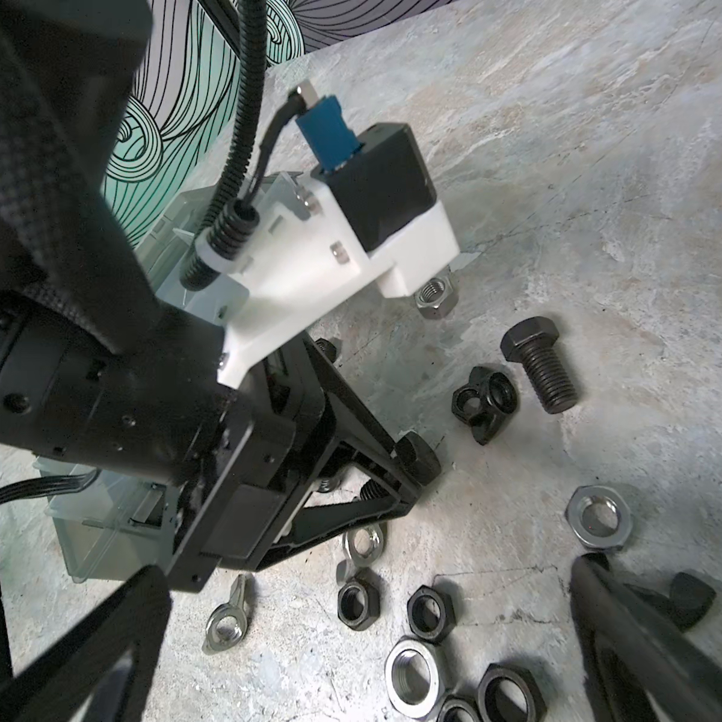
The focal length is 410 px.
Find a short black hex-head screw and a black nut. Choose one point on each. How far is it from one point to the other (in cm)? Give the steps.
Short black hex-head screw: at (526, 342), depth: about 19.1 cm
Black nut: at (430, 605), depth: about 17.6 cm
Offset in the image plane: about 11.8 cm
Depth offset = 19.1 - 17.6 = 1.5 cm
Straight-line distance = sqrt(offset in the image plane^2 + depth offset^2) = sqrt(11.8^2 + 1.5^2) = 11.9 cm
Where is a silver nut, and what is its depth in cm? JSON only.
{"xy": [438, 307], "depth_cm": 24.4}
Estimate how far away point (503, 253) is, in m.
0.249
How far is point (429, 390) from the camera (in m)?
0.231
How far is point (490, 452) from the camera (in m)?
0.197
